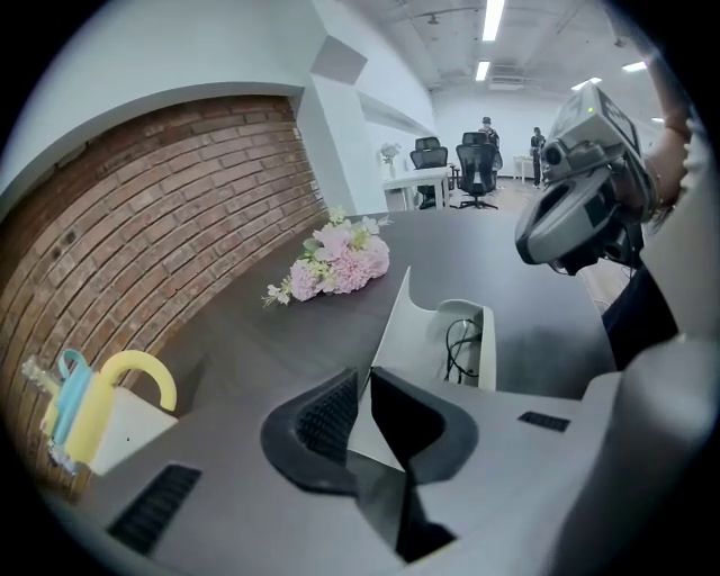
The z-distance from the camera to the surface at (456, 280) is 8.8 inches.
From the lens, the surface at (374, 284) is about 10.5 inches away.
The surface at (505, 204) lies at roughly 78.5 inches from the camera.
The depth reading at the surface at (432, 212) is 18.0 inches.
